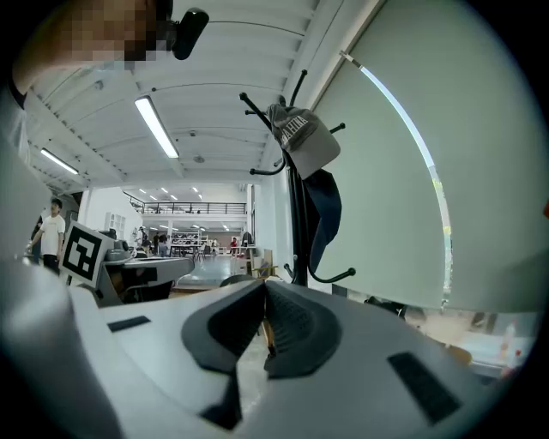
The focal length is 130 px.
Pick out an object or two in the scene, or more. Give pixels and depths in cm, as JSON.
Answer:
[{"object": "rack", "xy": [299, 213], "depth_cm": 32.4}]

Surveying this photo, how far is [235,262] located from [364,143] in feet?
10.60

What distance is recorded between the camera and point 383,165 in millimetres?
582

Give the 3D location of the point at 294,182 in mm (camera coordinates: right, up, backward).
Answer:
(65, 95, -340)

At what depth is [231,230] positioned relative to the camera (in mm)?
3630

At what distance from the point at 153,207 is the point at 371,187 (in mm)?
4886

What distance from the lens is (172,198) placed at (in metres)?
3.27

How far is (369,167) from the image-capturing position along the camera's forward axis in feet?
2.22

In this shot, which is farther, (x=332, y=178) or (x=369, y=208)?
(x=369, y=208)

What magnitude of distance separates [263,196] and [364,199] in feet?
7.36

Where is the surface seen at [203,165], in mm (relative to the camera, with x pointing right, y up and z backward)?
(-1535, 1204, -2671)

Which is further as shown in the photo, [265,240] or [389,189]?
[265,240]

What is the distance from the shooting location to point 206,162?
257.9cm

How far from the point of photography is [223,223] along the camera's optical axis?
11.969 feet

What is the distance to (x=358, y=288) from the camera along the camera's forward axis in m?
0.72

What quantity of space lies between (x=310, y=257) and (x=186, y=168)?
3.43 m

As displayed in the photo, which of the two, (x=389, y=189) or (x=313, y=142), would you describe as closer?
(x=313, y=142)

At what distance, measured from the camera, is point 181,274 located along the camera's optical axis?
6.13 inches
